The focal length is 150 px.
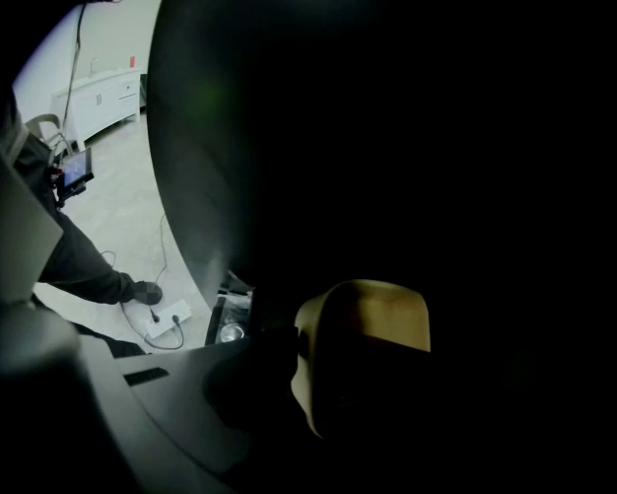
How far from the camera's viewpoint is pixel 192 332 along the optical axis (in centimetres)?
55.8

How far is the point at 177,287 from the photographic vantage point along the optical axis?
24.11 inches

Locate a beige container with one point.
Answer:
(364, 361)

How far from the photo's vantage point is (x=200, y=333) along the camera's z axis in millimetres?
576

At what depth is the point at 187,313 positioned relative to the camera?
0.588 m

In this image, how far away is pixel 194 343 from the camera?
1.773 feet

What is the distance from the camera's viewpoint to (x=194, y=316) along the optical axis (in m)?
0.598
